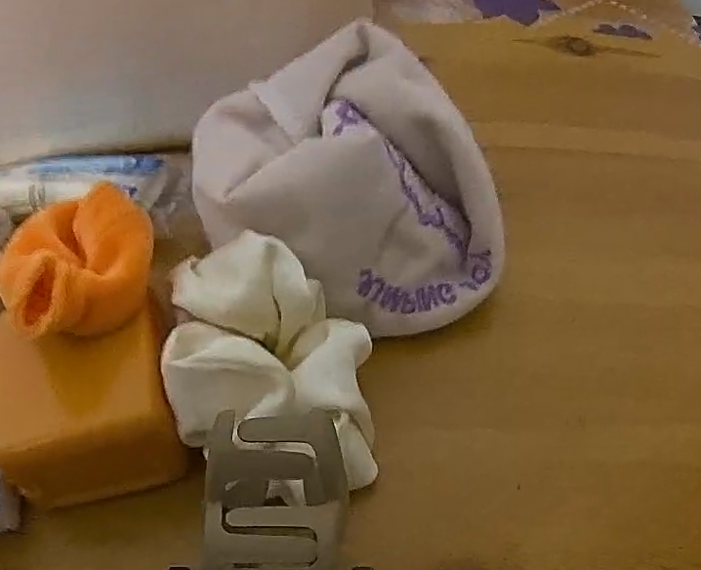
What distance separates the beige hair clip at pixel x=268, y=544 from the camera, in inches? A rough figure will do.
About 5in
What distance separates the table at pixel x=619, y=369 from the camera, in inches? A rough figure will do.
About 9in
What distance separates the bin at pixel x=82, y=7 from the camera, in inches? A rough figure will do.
About 9in
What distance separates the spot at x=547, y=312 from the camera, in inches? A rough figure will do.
About 9in
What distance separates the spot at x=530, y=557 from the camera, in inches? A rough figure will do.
About 7in
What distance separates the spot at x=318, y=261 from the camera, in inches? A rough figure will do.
About 8in
